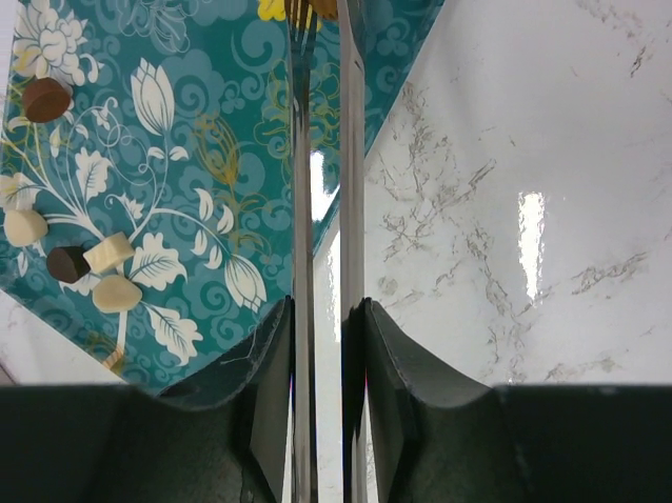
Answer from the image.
Question: I need to know if pixel (250,487) is closer than 42mm to the camera. Reply YES or NO.
Answer: NO.

Question: Estimate how far from the lens pixel (454,273) is. Answer in millimeters. Digits only.
Answer: 250

Question: Out of pixel (193,379) and pixel (612,95), which one is the farther away?
Answer: pixel (612,95)

Question: the depth at pixel (74,42)? Answer in millimeters. Digits only.
Answer: 287

Question: Depth-wise, which is further back, pixel (375,55) or pixel (106,39)?
Answer: pixel (106,39)

